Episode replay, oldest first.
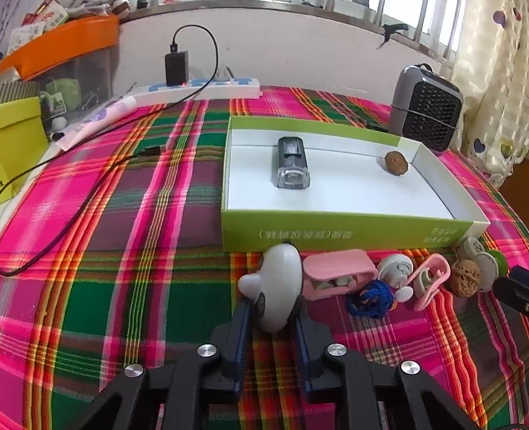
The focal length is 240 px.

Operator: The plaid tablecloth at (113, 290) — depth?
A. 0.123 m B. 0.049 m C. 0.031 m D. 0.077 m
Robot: A. 0.123 m
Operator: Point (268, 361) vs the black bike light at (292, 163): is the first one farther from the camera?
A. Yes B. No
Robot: B. No
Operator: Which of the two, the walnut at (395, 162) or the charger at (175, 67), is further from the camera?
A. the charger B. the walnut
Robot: A. the charger
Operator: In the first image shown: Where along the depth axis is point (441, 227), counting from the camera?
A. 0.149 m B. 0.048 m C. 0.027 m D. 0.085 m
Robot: A. 0.149 m
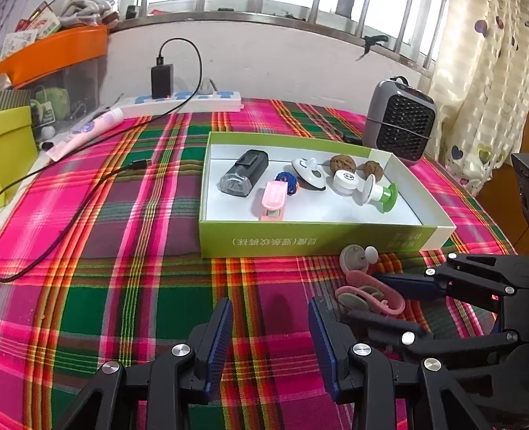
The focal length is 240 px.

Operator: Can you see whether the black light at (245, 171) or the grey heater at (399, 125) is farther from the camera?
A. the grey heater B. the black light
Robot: A. the grey heater
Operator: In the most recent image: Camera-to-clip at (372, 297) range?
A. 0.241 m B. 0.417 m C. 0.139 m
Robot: C. 0.139 m
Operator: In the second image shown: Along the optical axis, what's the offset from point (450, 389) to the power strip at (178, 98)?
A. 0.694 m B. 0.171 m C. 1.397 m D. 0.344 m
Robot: D. 0.344 m
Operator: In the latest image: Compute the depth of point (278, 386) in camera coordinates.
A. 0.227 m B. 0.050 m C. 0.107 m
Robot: C. 0.107 m
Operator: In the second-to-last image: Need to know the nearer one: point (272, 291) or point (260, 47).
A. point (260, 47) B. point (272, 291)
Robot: B. point (272, 291)
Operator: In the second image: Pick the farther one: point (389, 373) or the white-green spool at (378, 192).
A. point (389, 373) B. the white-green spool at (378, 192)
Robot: B. the white-green spool at (378, 192)
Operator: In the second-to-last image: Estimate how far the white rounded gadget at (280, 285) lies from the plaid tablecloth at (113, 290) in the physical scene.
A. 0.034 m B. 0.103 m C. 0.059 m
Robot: B. 0.103 m
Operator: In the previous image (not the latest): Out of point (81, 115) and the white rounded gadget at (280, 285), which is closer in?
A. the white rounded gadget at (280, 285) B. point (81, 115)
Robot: A. the white rounded gadget at (280, 285)
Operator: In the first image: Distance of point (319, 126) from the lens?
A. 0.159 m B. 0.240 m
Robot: B. 0.240 m
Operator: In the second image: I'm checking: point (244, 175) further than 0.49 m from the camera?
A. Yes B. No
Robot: B. No
